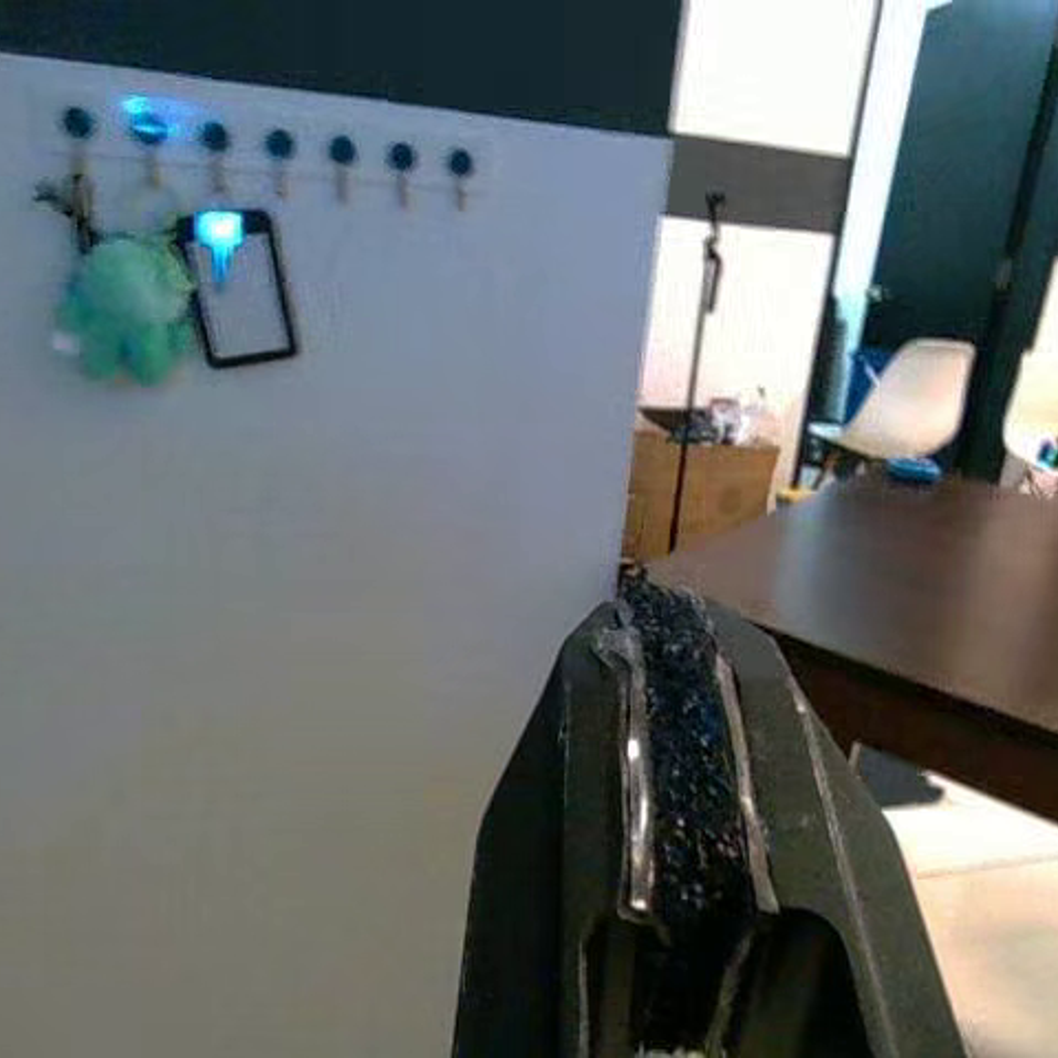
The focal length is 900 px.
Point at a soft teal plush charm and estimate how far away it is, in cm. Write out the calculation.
Location: (126, 325)
Opposite edges: (125, 236), (125, 373)
Span in pixels = 373 - 236 = 137 px
Physical span ~ 8.2 cm
Depth = focal length * physical span / span in pixels = 900 * 8.2 / 137 = 53.9 cm
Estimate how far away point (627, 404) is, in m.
0.694
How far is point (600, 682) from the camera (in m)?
0.082
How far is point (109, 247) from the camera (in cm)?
52.0
